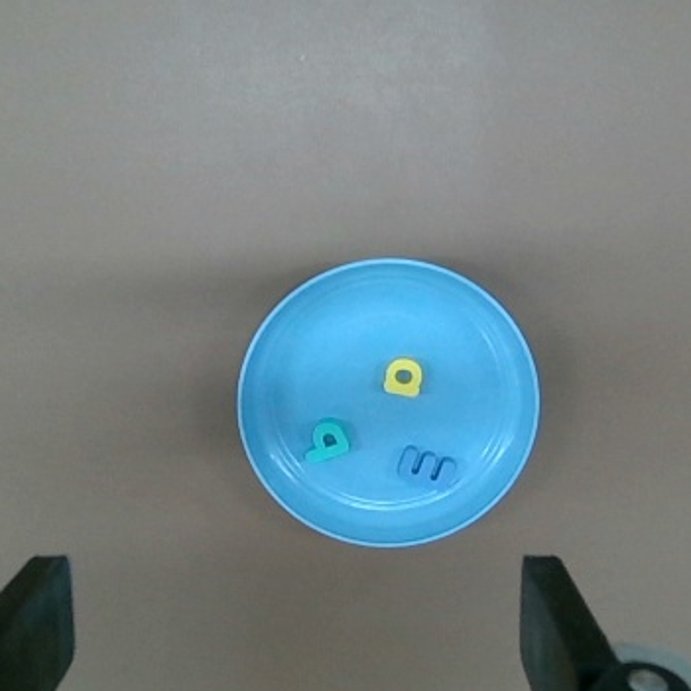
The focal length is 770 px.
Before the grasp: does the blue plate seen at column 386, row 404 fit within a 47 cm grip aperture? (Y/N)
Y
